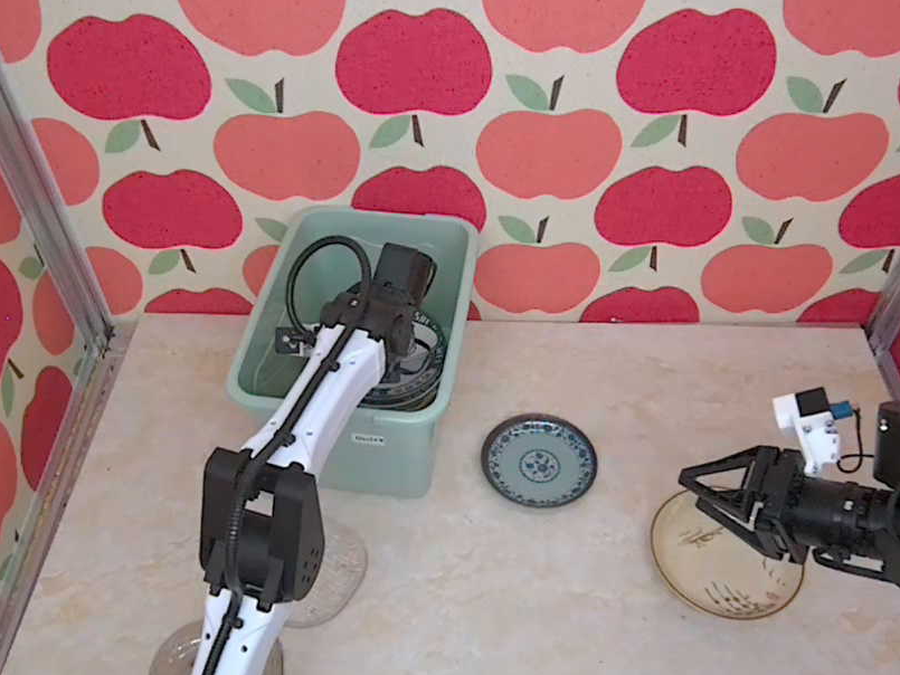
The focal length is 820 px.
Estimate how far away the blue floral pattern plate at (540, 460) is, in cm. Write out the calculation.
Actual span ≈ 15.9 cm
Endpoints: (479, 460), (600, 460)
Apparent span = 600 - 479 = 121 px
Depth = focal length · actual span / apparent span = 820 · 15.9 / 121 = 107.8 cm
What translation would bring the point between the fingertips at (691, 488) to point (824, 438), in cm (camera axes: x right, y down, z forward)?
10.4, -4.8, -4.1
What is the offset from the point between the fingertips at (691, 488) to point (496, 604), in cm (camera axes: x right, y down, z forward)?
-16.7, 15.5, 19.9
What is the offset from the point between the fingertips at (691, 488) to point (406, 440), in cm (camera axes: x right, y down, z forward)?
-27.2, -3.7, 17.7
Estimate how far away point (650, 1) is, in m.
0.923
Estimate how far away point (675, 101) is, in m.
1.012
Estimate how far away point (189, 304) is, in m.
1.232
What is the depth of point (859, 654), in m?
0.914
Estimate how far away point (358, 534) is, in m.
1.020
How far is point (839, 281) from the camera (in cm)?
120.7
